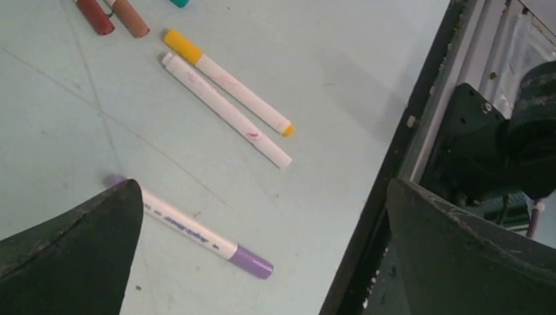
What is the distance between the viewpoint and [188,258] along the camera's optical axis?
28.7 cm

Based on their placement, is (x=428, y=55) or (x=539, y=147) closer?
(x=539, y=147)

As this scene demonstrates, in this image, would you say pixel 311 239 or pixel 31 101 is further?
pixel 311 239

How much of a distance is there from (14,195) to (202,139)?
0.12 metres

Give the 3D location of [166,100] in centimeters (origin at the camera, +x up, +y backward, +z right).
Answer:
(4.1, -31.0, -8.1)

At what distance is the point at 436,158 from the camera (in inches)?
16.09

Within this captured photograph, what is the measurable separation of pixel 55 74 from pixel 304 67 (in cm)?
19.9

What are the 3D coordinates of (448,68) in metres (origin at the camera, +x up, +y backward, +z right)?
(0.097, -0.471, 0.185)

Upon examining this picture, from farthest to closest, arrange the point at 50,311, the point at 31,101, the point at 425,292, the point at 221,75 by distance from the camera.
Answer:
the point at 221,75 → the point at 31,101 → the point at 425,292 → the point at 50,311

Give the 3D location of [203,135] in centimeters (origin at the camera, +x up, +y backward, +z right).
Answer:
(1.6, -31.6, -5.5)

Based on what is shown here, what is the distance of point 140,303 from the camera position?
26.5 centimetres

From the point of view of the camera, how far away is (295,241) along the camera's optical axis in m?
0.33

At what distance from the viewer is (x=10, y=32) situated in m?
0.27

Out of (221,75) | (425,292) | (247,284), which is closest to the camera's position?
(425,292)

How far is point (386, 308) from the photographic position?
342mm

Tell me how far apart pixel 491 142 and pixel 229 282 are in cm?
24.2

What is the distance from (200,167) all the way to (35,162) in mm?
105

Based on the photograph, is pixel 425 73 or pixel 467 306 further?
pixel 425 73

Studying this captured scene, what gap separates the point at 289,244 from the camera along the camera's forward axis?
0.32 meters

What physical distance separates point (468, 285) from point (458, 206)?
0.33m

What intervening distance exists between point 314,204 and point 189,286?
0.12 meters

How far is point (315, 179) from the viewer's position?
35.1cm

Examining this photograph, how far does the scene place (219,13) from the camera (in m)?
0.35
